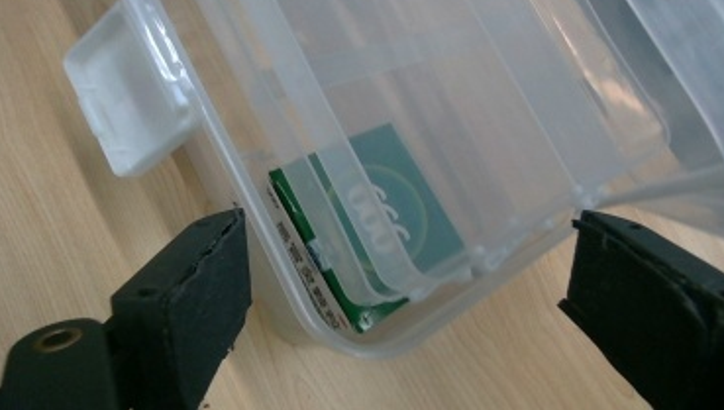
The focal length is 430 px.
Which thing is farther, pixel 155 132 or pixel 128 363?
pixel 155 132

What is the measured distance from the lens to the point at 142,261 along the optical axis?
0.781 ft

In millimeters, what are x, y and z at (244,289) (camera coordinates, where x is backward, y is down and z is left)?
(-94, 19, 26)

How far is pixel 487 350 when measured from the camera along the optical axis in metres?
0.300

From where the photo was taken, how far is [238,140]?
282 mm

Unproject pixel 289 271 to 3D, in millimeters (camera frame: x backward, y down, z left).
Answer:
(-169, 26, 28)

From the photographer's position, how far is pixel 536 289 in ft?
1.093

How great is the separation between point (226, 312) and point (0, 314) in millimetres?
194

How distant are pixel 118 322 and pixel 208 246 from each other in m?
0.020

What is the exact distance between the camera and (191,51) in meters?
0.290

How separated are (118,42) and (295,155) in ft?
0.319

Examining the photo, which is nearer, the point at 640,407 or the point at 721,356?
the point at 721,356

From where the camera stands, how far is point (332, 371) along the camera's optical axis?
0.843 feet

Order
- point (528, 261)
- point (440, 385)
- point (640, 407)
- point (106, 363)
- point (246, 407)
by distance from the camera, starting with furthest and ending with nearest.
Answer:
point (640, 407) → point (440, 385) → point (246, 407) → point (528, 261) → point (106, 363)

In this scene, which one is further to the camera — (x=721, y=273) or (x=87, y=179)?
(x=87, y=179)

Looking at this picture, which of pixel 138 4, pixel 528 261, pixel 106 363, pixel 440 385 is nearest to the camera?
pixel 106 363

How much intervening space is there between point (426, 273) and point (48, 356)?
159mm

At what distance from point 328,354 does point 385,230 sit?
11.5 centimetres

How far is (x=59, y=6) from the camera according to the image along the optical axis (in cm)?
26.9

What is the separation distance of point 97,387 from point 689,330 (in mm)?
83

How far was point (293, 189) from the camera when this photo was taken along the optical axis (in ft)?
0.646

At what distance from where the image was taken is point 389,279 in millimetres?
174

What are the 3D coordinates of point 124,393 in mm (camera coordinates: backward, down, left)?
(-64, 28, 36)
